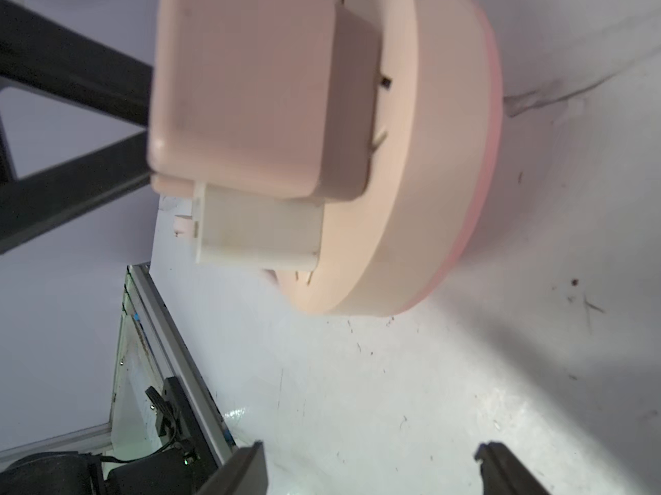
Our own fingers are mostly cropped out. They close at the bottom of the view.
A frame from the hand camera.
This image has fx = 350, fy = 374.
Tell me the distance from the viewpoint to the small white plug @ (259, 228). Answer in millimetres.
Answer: 98 mm.
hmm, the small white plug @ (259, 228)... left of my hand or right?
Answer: Left.
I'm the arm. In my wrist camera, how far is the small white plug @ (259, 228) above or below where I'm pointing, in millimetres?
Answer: 53 mm up.
